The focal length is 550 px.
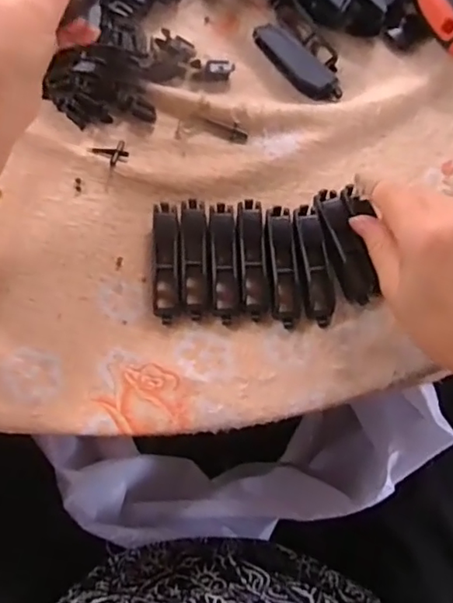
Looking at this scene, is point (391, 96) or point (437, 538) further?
point (437, 538)

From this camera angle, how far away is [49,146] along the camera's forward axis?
0.367 meters

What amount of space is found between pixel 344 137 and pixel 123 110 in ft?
0.502

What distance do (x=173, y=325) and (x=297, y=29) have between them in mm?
228

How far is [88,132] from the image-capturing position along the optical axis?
0.374 metres

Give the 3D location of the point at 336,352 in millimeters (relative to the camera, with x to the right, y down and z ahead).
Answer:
(69, 32, 350)

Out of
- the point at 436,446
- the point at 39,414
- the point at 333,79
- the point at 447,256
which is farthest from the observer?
the point at 436,446

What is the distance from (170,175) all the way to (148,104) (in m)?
0.052

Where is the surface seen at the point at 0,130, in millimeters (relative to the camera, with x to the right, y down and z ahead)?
(-120, -91, 291)

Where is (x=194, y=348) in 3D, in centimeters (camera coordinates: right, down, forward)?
(-2.0, 2.9, 35.0)

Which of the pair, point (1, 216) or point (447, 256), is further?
point (1, 216)

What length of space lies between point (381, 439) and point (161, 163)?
1.106 ft

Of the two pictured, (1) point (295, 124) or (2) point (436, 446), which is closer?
(1) point (295, 124)

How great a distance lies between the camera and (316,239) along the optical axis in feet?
1.140

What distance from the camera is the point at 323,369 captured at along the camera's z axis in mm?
348

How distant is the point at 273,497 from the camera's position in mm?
538

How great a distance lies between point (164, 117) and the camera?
37.3 centimetres

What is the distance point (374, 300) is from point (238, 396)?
0.105m

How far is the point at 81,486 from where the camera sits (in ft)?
1.567

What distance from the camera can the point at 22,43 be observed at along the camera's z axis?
0.894ft

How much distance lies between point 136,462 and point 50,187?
291mm

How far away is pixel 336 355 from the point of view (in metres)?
0.350

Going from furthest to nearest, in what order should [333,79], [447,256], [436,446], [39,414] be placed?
[436,446]
[333,79]
[39,414]
[447,256]
